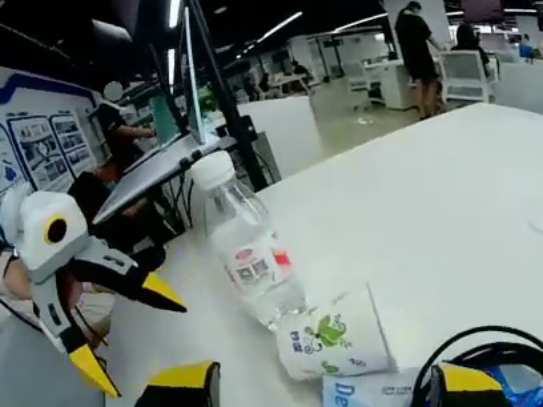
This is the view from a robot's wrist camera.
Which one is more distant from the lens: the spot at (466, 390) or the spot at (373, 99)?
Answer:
The spot at (373, 99)
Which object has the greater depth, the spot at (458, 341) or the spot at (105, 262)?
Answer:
The spot at (105, 262)
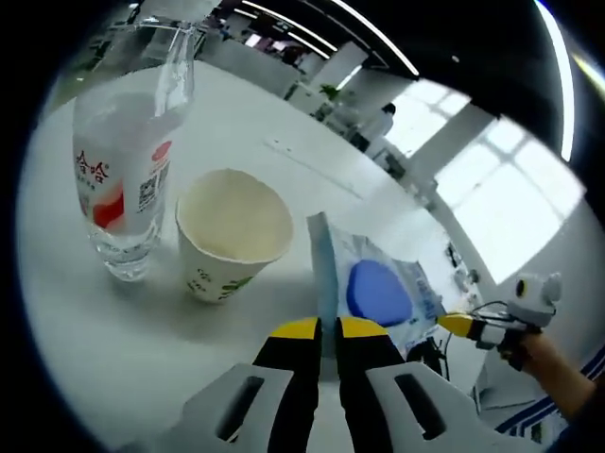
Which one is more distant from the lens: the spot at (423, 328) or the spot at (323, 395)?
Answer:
The spot at (423, 328)
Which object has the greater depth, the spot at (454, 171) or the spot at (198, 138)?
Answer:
The spot at (454, 171)
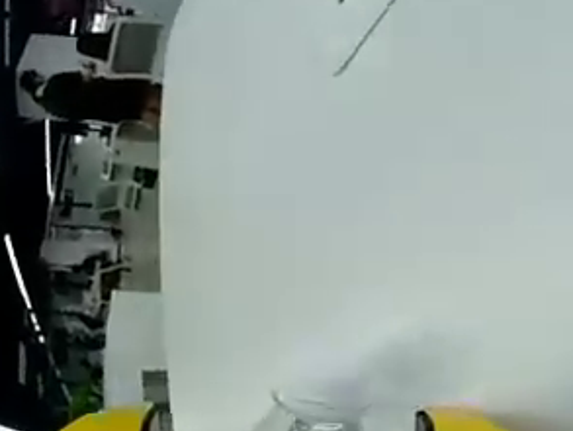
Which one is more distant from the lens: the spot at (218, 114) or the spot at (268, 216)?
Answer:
The spot at (218, 114)
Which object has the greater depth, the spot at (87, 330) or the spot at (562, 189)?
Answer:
The spot at (87, 330)
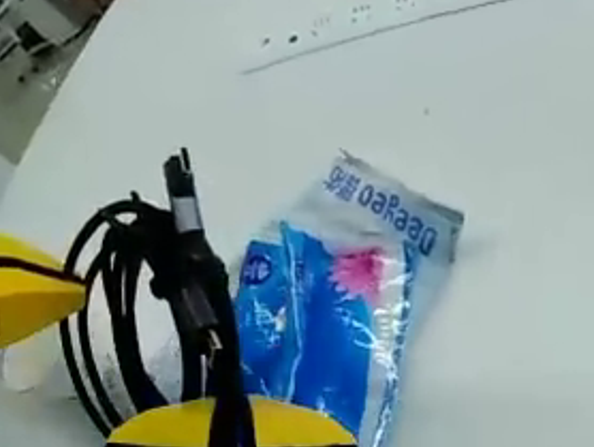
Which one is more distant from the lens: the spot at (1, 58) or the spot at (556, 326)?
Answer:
The spot at (1, 58)
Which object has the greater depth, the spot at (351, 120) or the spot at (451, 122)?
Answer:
The spot at (351, 120)
